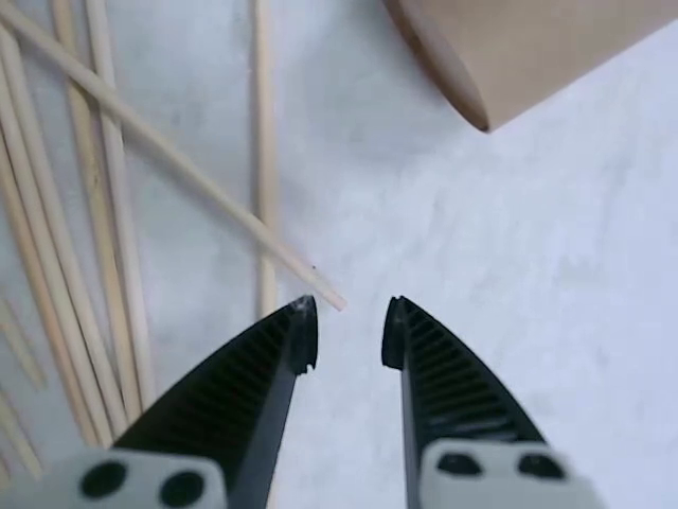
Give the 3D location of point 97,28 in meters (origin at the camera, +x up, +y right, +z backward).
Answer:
(0.071, -0.076, -0.157)

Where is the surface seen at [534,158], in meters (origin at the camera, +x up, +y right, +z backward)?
(0.031, 0.071, -0.169)

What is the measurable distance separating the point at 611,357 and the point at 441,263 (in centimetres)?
7.6

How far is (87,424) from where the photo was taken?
0.176 meters

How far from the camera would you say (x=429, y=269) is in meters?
0.175

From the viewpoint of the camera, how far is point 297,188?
0.168 m

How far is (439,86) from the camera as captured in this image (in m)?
0.163

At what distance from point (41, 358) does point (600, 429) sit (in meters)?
0.211

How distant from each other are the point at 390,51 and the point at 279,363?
4.38 inches

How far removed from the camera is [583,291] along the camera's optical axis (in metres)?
0.178

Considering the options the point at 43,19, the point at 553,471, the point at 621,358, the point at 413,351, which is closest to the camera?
the point at 553,471

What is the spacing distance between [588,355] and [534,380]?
2.2 cm

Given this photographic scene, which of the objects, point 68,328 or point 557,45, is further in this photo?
point 68,328

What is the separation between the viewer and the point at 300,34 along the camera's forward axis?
0.160 metres

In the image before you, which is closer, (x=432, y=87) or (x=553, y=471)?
(x=553, y=471)

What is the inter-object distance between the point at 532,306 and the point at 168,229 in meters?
0.134

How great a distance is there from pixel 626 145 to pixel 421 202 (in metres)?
0.074

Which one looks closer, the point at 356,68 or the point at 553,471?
the point at 553,471

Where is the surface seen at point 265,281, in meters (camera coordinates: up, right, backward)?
(-0.012, -0.024, -0.173)

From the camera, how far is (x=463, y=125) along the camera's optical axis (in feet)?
0.547

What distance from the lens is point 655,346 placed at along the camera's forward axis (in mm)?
183

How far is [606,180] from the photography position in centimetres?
17.1

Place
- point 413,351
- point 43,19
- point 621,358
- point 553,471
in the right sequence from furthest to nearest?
point 621,358 → point 43,19 → point 413,351 → point 553,471
